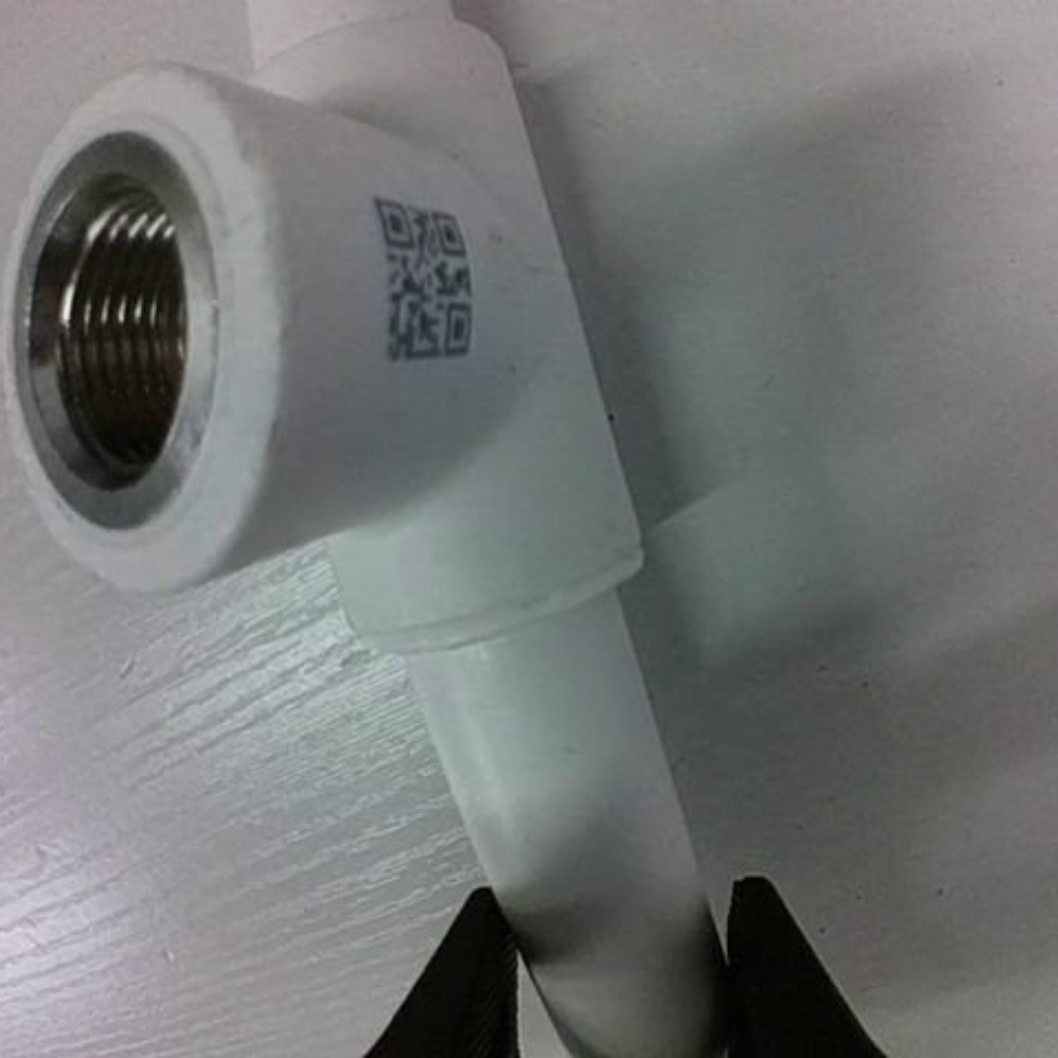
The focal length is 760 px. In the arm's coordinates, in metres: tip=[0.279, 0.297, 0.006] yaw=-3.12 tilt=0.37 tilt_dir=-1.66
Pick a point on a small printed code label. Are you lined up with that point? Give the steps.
Small printed code label: pixel (430, 281)
Going straight down, the gripper lands at: (640, 910)
Gap right in the picture ≈ -0.017 m
Gap up in the picture ≈ 0.072 m
Picture right, in the arm's axes = (cos(yaw), sin(yaw)) = (cos(-3.12), sin(-3.12)) = (-1.000, -0.022)
Picture up, in the arm's axes = (-sin(yaw), cos(yaw)) = (0.022, -1.000)
Move = gap right × picture right + gap up × picture up = -0.017 × (-1.000, -0.022) + 0.072 × (0.022, -1.000) = (0.019, -0.072) m
New position = tip + move = (0.279, 0.297) + (0.019, -0.072) = (0.298, 0.225) m
Distance to move = √(0.019² + (-0.072)²) = 0.074 m
Lined up (within 0.02 m)? 0.074 ≥ 0.02, so no
